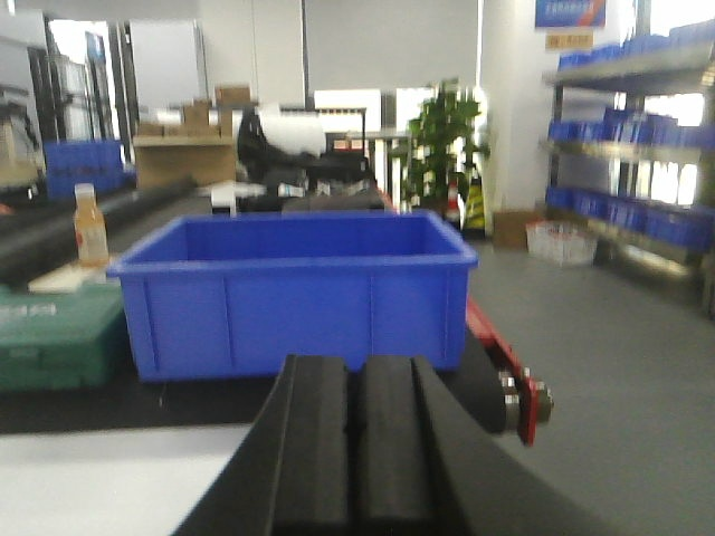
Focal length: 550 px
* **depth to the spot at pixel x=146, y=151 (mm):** 2549
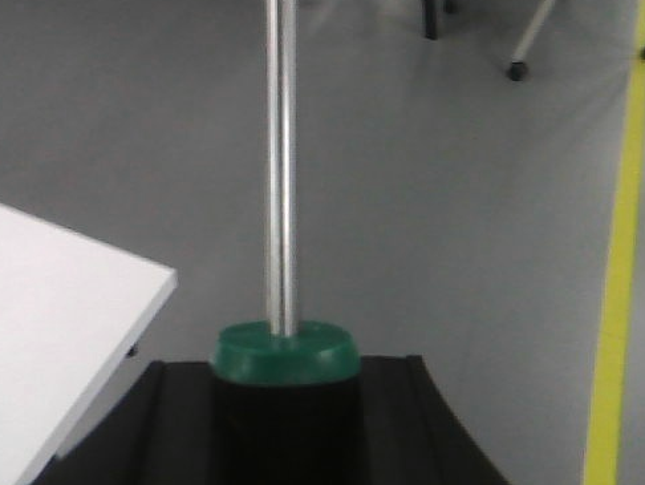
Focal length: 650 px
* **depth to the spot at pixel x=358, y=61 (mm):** 2221
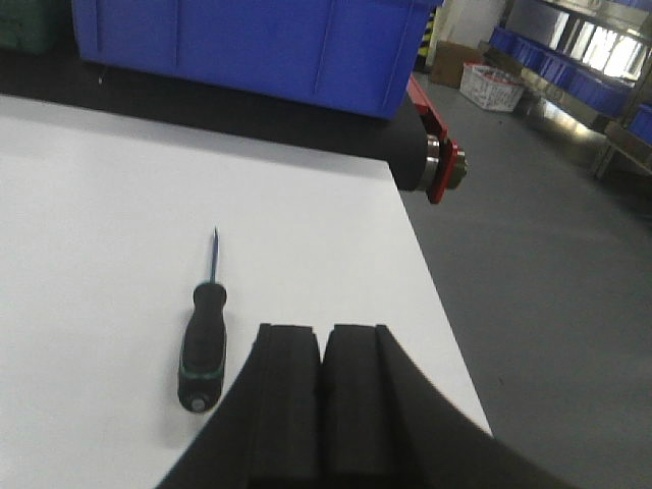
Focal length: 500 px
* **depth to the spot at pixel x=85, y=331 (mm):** 349
